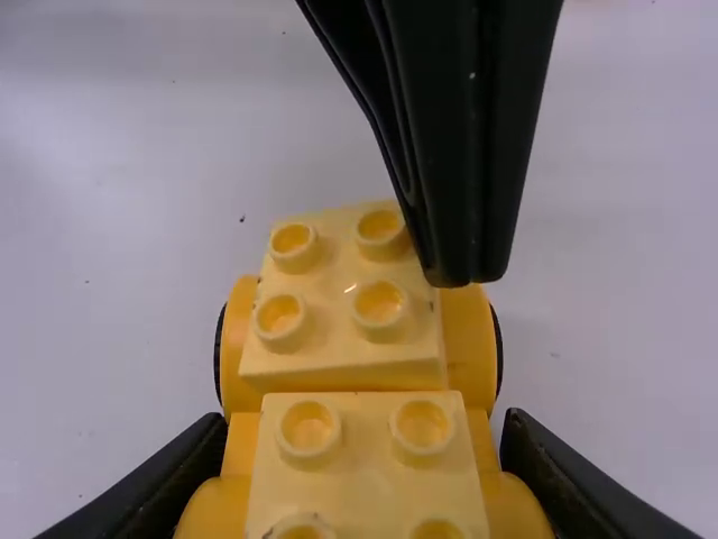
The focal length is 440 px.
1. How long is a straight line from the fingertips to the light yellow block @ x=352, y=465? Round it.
3 cm
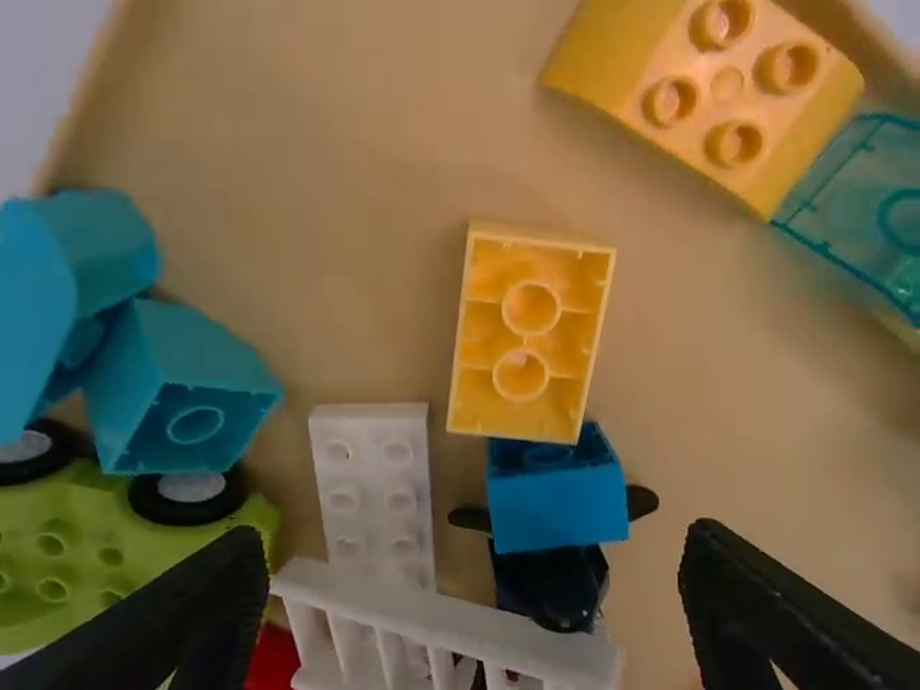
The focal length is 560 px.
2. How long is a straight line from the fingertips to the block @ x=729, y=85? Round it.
10 cm
